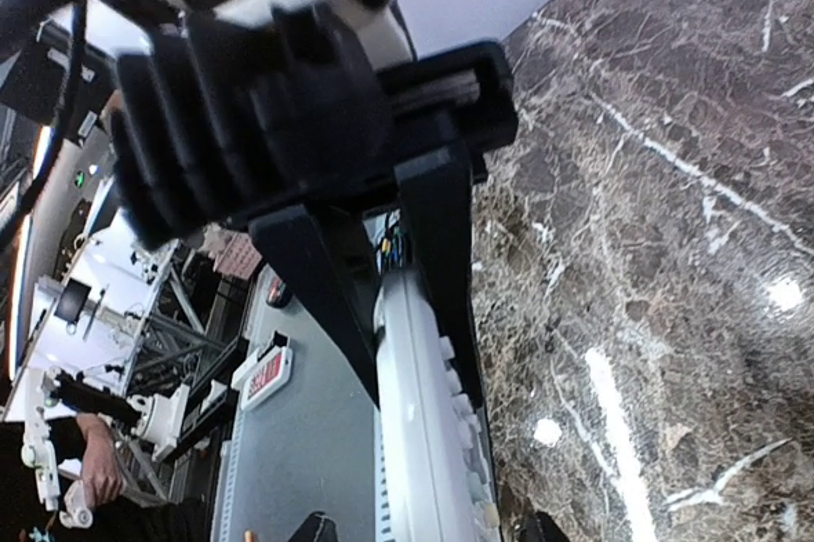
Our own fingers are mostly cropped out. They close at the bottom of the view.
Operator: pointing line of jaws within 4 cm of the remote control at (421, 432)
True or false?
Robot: True
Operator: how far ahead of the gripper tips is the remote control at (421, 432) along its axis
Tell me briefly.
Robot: About 1.8 cm.
